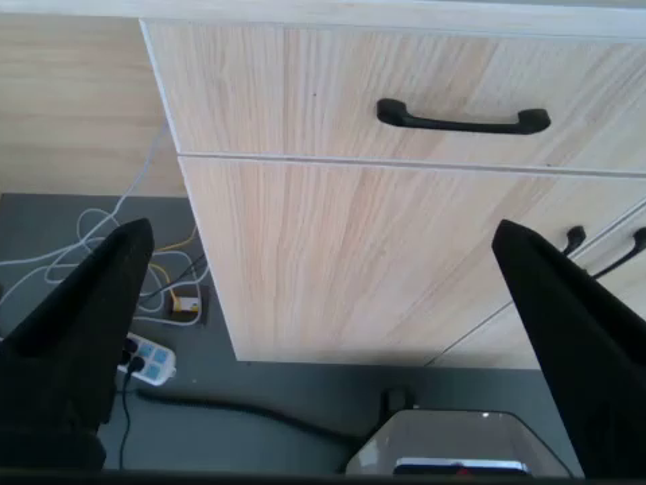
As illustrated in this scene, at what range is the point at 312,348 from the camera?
866 millimetres

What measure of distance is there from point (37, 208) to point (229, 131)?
981 millimetres

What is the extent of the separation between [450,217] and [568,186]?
0.356ft

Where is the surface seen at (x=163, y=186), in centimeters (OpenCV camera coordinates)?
(-40.0, -14.0, 109.7)

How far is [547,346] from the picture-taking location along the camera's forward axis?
0.345 ft

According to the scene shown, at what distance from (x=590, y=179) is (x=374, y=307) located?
35.3 cm

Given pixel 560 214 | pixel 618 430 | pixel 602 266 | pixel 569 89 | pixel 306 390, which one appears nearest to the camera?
pixel 618 430

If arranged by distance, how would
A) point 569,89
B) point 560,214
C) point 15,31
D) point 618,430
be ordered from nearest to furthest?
point 618,430, point 569,89, point 560,214, point 15,31

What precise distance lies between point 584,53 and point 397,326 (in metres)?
0.536

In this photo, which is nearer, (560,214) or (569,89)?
(569,89)

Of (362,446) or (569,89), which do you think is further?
(362,446)

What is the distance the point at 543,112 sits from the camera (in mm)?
340

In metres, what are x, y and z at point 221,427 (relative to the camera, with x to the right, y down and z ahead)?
(-0.212, 0.386, 0.913)

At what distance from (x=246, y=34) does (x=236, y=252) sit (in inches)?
11.42

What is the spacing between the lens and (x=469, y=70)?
30.9cm

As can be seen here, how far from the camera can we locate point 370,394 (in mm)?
979

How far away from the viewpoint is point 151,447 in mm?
879

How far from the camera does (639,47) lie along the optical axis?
30.2 cm

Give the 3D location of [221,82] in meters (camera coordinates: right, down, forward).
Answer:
(-0.071, -0.111, 0.309)

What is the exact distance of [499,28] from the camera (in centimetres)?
28.4

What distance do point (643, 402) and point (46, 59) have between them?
96.7cm

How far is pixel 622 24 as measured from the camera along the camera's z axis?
11.31 inches

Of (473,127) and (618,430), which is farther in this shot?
(473,127)
